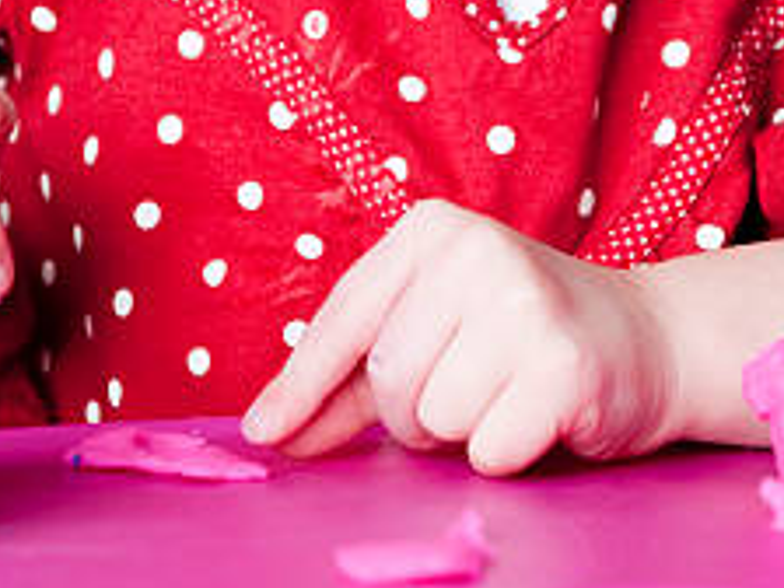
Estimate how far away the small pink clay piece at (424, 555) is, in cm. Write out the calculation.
Opposite edges: (340, 574), (485, 529)
Real size ≈ 3.6 cm
Size in pixels = √((485 − 340)² + (574 − 529)²) = 152 px
Focal length ≈ 2720 px
Distance = focal length × real size / size in pixels = 2720 × 3.6 / 152 = 64.4 cm
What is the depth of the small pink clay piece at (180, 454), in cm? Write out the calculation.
Opposite edges: (68, 449), (268, 472)
Real size ≈ 5.5 cm
Size in pixels = √((268 − 68)² + (472 − 449)²) = 201 px
Distance = focal length × real size / size in pixels = 2720 × 5.5 / 201 = 74.4 cm
